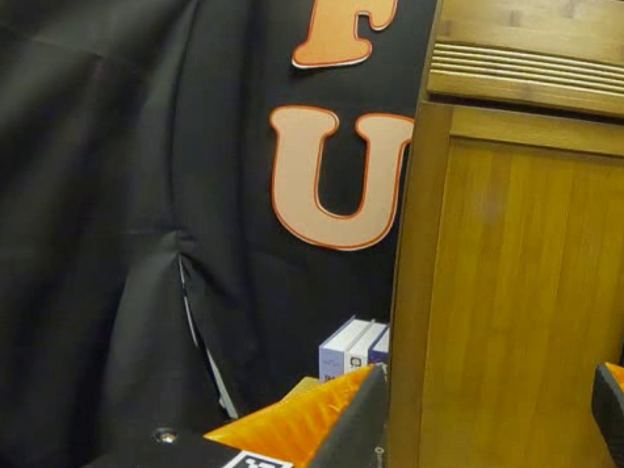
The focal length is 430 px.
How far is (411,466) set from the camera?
0.43 m

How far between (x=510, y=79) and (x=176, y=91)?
81.0 centimetres

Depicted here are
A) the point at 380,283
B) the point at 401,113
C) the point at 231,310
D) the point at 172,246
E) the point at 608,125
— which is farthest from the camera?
the point at 231,310

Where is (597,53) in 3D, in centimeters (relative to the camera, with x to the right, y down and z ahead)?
(26.5, -20.0, 30.0)

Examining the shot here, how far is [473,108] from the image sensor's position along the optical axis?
35.2 cm

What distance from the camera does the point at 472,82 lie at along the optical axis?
0.35m

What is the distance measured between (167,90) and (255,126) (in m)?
0.24

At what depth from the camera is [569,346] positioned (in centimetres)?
34.7

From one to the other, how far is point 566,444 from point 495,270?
26.1 cm

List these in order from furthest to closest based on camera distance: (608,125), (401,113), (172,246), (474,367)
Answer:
(172,246), (401,113), (474,367), (608,125)

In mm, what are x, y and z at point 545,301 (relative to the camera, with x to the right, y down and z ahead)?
(214, 81, 351)

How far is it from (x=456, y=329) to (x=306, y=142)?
0.61 metres

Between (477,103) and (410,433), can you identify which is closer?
(477,103)

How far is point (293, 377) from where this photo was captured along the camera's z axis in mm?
1060

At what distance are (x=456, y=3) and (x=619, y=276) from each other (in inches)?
14.28

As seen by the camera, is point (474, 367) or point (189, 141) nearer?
point (474, 367)

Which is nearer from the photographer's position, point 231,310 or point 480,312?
point 480,312

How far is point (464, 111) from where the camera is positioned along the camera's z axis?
35.5 cm

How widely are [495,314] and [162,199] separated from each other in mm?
786

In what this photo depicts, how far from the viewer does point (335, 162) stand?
856mm

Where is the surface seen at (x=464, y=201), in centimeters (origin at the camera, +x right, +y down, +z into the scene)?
(14.0, -3.3, 36.7)

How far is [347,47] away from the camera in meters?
0.81

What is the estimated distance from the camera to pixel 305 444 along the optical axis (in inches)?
4.25
